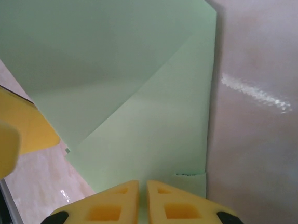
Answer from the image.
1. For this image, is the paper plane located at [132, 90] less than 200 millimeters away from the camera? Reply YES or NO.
YES.
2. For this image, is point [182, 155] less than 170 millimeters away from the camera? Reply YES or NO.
YES.
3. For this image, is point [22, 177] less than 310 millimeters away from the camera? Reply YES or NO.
YES.
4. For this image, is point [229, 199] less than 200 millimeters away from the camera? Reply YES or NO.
YES.
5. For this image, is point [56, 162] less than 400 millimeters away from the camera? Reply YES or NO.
YES.
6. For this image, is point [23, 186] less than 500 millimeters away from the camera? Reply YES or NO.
YES.
